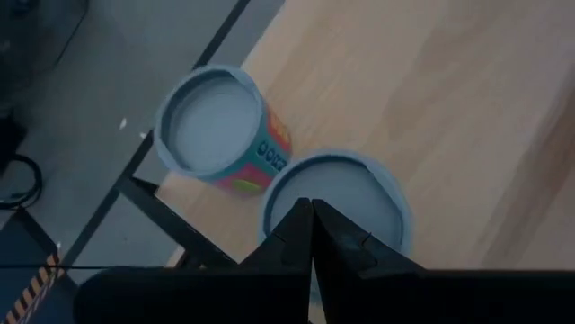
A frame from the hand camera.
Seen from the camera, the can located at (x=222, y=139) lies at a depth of 6 inches.
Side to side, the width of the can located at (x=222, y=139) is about 3 inches.
